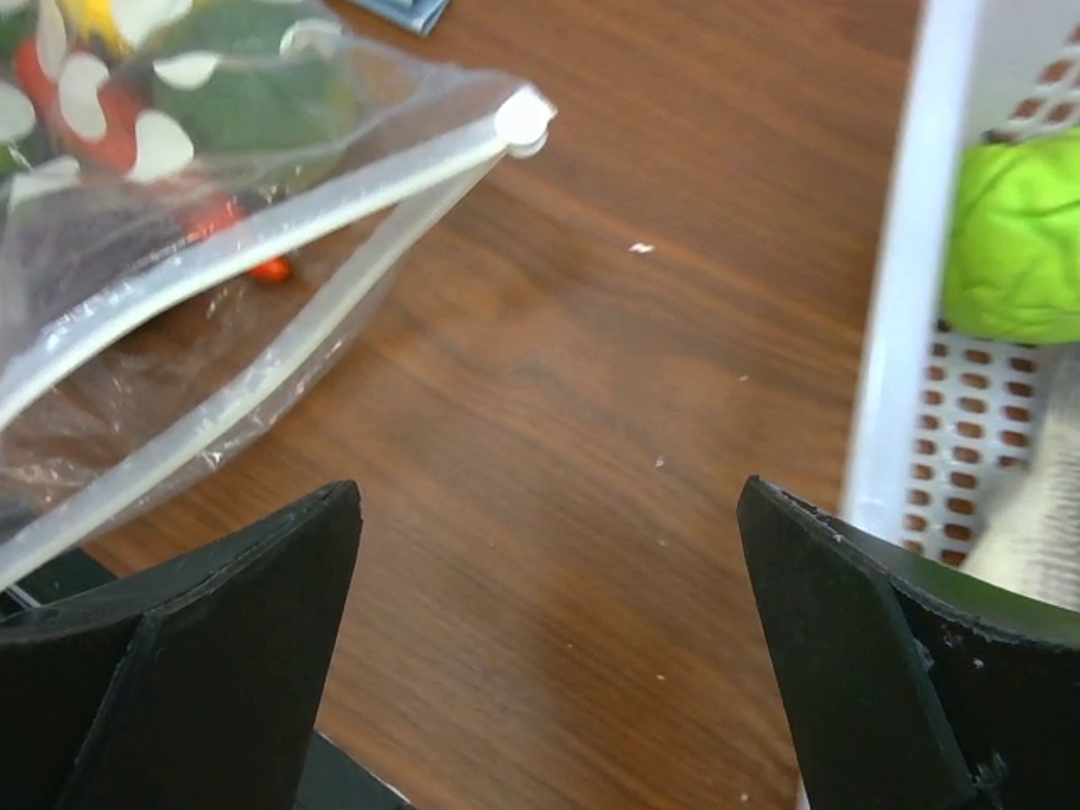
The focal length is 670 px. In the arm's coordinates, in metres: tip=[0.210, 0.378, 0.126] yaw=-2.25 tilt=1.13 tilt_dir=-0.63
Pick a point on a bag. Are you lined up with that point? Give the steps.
Bag: pixel (205, 152)
Spot straight below the gripper: (578, 532)
Offset right in the image ≈ -0.118 m
Offset up in the image ≈ 0.119 m
Image right, in the arm's axes = (cos(yaw), sin(yaw)) = (cos(-2.25), sin(-2.25)) = (-0.628, -0.778)
Image up, in the arm's axes = (-sin(yaw), cos(yaw)) = (0.778, -0.628)
Move = offset right × image right + offset up × image up = -0.118 × (-0.628, -0.778) + 0.119 × (0.778, -0.628) = (0.167, 0.017) m
Goal = tip + move = (0.210, 0.378) + (0.167, 0.017) = (0.377, 0.395) m
Length of the move = √(0.167² + 0.017²) = 0.168 m
Lined up (within 0.02 m)? 0.168 ≥ 0.02, so no
